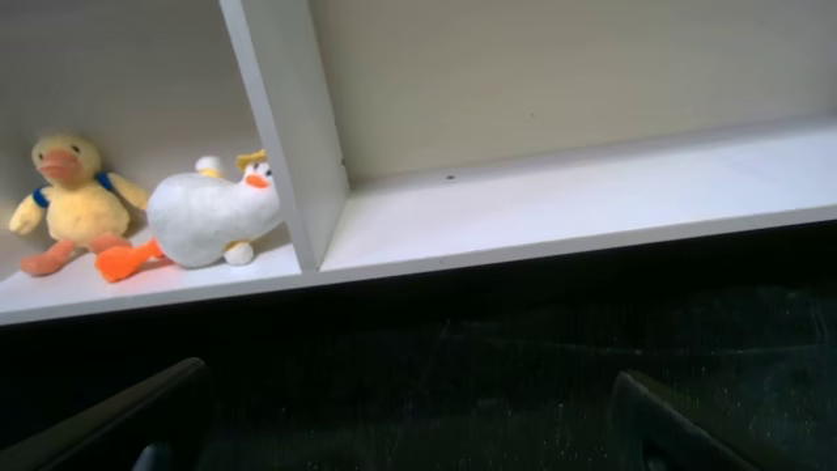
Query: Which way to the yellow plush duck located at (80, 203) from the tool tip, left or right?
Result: Left
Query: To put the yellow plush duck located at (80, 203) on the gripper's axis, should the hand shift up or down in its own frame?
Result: Down
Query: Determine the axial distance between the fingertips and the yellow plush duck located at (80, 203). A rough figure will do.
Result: 29 centimetres
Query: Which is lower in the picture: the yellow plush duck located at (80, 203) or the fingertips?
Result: The fingertips
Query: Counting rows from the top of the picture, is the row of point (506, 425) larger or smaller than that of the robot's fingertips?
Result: Larger
